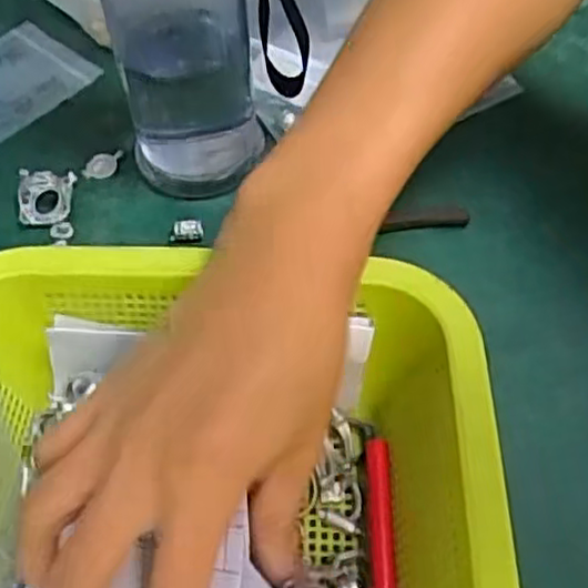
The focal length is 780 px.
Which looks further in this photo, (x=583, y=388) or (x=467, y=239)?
(x=467, y=239)

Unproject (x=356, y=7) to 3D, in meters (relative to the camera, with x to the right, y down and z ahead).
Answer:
(0.038, -0.173, 0.459)

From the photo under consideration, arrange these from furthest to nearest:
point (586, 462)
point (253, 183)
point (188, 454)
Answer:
1. point (586, 462)
2. point (253, 183)
3. point (188, 454)

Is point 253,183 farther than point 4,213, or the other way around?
point 4,213

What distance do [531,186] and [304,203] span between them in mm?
200

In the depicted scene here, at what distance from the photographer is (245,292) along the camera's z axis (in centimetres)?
23.4

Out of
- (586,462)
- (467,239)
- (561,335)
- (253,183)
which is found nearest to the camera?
(253,183)

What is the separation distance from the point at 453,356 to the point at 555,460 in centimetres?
8.3

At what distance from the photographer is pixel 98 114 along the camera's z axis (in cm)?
44.1

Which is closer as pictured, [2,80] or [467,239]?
[467,239]

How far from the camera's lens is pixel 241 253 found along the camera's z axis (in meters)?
0.243

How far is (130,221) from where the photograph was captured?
1.280ft

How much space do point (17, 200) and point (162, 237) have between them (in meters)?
0.081

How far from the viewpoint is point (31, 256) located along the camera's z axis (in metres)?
0.281

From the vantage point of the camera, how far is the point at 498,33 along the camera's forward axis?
0.281 meters

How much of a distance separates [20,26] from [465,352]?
0.379 m

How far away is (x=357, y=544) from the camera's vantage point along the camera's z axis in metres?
0.294

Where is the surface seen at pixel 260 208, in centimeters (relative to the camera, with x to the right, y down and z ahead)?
(-1.1, -2.8, 25.0)

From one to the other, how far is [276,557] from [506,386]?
0.419 ft

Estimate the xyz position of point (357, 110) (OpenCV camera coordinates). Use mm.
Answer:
(22, -63, 263)

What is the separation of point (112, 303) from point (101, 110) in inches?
7.61

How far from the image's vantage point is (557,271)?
1.220 feet

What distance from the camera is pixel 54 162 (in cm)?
40.7
